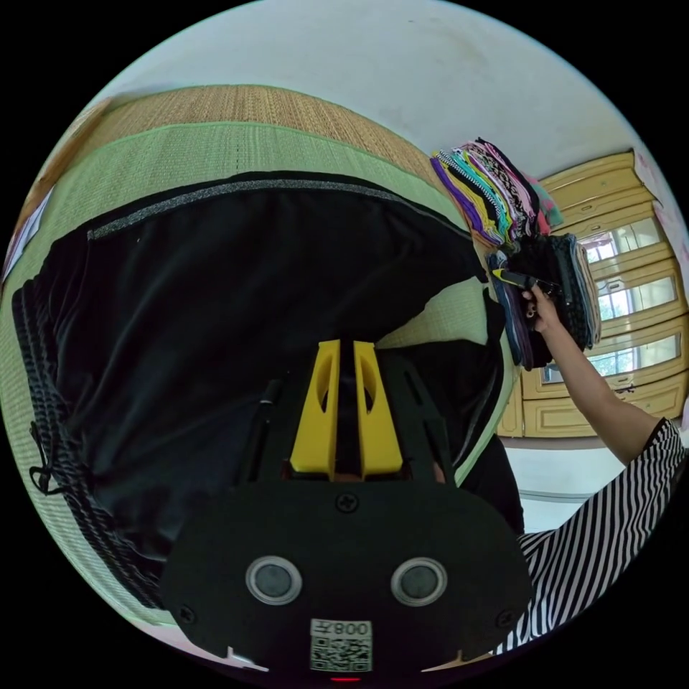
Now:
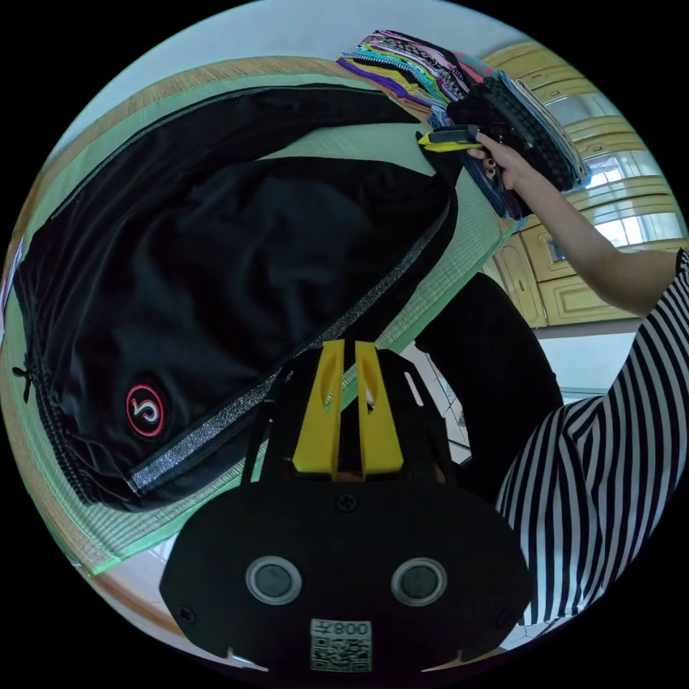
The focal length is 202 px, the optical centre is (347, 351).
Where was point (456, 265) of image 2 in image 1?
[482, 435]
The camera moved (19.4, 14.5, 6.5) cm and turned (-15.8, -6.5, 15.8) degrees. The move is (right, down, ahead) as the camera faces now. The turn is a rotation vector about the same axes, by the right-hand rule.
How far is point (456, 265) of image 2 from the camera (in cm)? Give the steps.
Same point in image 1: (482, 435)
Lens distortion: too large to triangulate
Depth ≈ 31.1 cm
